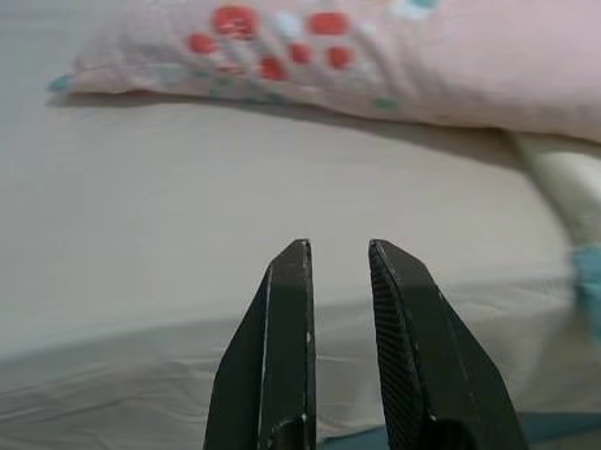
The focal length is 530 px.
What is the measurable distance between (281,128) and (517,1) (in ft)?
0.888

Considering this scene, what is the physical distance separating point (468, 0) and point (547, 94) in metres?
0.121

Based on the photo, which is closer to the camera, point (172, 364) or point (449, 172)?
point (172, 364)

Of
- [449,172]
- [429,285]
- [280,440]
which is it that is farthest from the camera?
[449,172]

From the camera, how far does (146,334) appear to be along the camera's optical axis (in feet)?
1.431

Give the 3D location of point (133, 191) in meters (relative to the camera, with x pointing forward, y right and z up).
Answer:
(0.520, -0.166, 0.033)

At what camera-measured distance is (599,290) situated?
469 millimetres

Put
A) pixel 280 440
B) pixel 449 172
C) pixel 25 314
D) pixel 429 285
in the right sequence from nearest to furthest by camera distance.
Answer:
pixel 280 440
pixel 429 285
pixel 25 314
pixel 449 172

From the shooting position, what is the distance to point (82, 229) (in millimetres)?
494

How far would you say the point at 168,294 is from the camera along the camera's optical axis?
45.1 cm

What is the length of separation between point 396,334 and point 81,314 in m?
0.412

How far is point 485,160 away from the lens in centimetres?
55.5

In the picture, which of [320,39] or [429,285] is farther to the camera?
[320,39]

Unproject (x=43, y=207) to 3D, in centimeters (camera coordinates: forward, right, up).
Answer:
(51.2, -25.2, 1.7)

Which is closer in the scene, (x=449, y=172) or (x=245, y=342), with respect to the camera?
(x=245, y=342)

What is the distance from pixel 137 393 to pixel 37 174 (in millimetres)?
250

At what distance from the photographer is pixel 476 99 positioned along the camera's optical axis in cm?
50.6

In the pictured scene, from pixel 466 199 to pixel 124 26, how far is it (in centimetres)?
41.2

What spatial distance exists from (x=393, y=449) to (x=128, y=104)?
591 millimetres

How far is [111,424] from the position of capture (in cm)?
49.3

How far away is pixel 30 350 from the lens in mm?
430

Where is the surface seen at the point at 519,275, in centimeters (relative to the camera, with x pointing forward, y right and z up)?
(47.5, 19.6, -4.4)

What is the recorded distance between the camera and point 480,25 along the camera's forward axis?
498 mm
